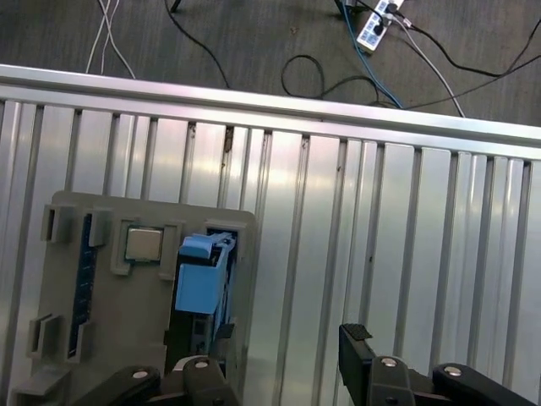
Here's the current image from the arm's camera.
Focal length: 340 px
Question: Work out how far the grey holder at pixel x=102, y=338 is from the camera's viewpoint. [m] Format: JSON
Answer: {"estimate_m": 0.333}

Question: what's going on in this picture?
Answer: a robot gripper is over a ribbed metal surface with a grey holder carrying a silver square and a blue plastic part, and there are cables on the floor behind.

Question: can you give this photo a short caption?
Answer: gripper above a grey parts holder on ribbed metal

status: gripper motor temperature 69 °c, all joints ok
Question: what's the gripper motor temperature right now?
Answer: the gripper motor is at 69 °c.

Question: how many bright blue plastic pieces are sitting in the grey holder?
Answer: just one

